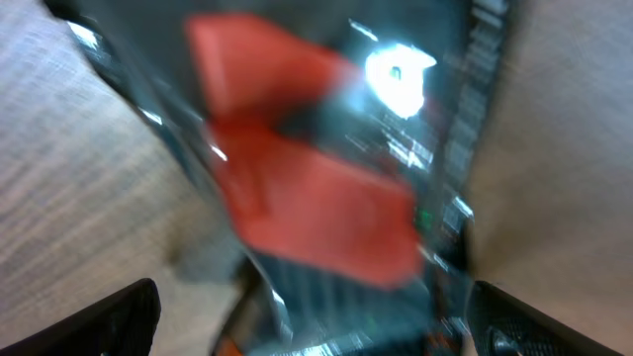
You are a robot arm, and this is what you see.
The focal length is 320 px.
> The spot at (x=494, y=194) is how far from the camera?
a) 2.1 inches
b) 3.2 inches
b) 3.2 inches
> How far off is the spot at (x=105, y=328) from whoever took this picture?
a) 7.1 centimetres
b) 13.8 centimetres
a) 7.1 centimetres
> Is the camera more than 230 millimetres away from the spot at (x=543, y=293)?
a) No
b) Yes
a) No
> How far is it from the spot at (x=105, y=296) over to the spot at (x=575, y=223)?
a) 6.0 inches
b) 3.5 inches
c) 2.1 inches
a) 6.0 inches
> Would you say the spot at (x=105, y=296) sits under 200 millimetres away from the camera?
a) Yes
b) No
a) Yes
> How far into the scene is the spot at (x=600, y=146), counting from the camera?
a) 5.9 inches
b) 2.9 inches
b) 2.9 inches
